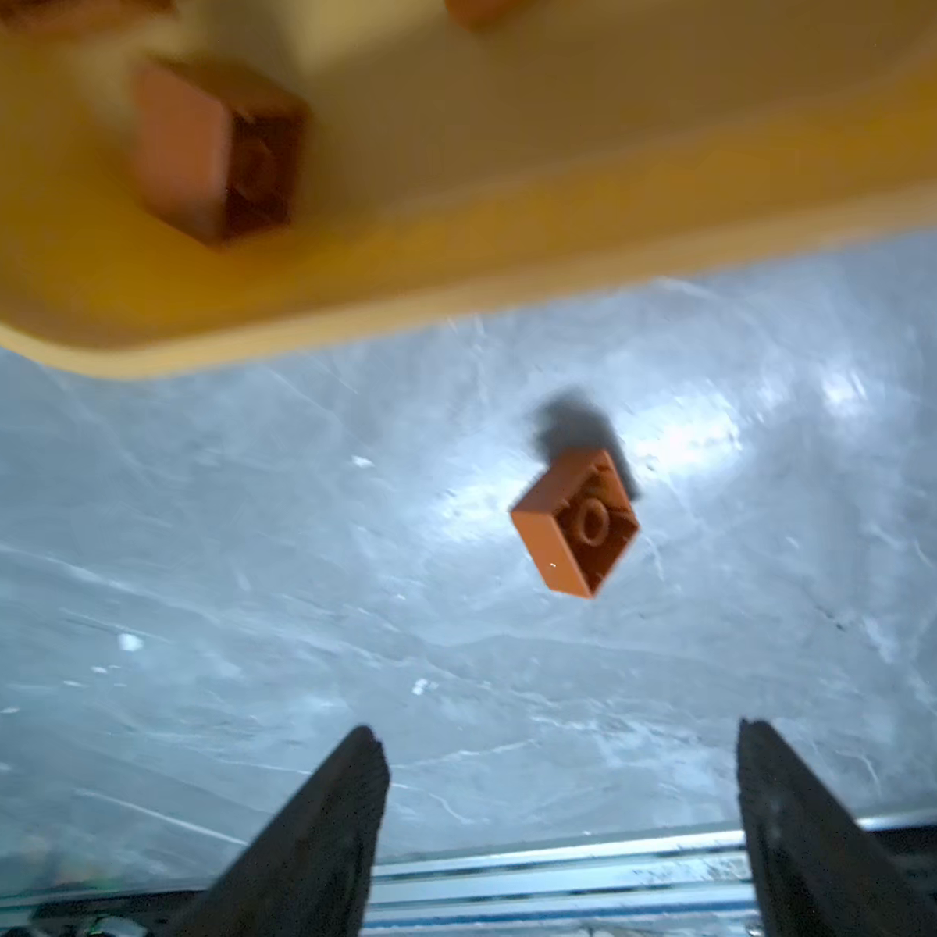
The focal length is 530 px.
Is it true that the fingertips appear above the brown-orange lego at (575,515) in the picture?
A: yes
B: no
B
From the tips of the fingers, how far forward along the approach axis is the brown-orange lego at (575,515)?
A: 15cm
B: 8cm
B
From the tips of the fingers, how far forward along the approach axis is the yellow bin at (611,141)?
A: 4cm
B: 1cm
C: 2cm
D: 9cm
D
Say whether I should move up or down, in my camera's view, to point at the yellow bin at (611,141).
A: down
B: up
B
